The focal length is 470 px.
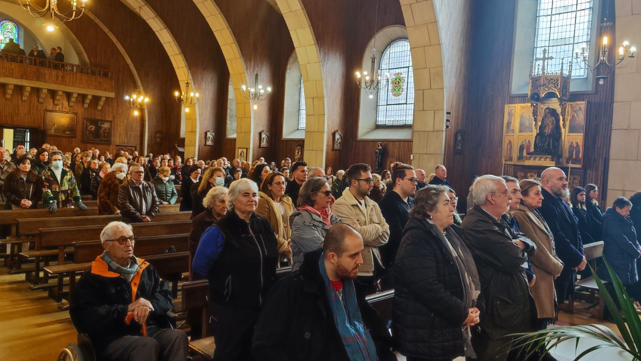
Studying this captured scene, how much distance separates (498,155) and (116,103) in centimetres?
1460

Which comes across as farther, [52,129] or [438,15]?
[52,129]

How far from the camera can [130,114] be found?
19.2 m

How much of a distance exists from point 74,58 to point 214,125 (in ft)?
21.8

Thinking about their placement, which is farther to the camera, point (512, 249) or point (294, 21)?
point (294, 21)

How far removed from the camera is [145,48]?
62.3 feet

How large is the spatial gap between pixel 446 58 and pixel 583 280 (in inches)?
262

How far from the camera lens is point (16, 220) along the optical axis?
5.86 m

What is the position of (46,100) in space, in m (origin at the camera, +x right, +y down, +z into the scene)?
(-9.98, -2.90, 17.34)

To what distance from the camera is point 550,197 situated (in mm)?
4006

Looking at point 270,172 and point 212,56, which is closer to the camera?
point 270,172

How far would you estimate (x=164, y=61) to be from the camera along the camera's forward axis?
19548 mm

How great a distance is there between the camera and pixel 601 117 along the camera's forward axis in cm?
1025

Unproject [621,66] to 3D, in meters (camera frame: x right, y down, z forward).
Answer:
(5.52, -2.10, 8.56)

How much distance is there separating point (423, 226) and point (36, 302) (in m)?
4.36

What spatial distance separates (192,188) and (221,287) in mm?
3919

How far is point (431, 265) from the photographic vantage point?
7.94ft

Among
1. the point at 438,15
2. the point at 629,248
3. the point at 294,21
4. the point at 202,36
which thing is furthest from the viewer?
the point at 202,36

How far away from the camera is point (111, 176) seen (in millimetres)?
6068

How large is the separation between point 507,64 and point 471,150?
2.29m

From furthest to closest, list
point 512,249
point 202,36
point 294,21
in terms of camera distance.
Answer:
1. point 202,36
2. point 294,21
3. point 512,249

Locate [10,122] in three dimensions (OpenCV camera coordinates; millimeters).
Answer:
(-10830, -2035, 16627)

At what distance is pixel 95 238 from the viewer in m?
5.37
